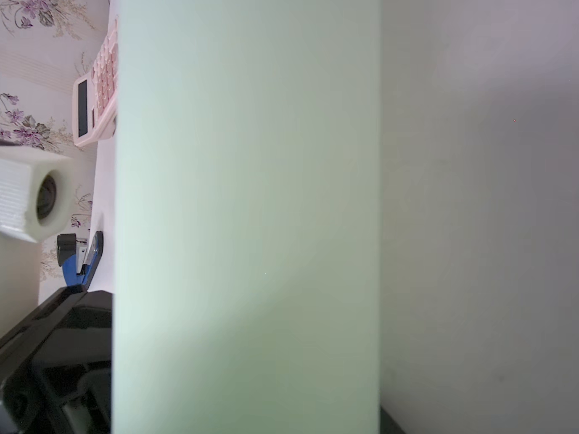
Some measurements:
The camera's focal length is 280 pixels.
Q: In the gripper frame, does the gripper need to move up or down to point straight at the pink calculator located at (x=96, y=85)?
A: You'd move up.
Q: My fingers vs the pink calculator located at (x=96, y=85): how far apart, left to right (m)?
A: Roughly 0.211 m left.
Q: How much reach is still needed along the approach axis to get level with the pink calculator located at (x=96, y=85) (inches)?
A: Still 14.2 in.
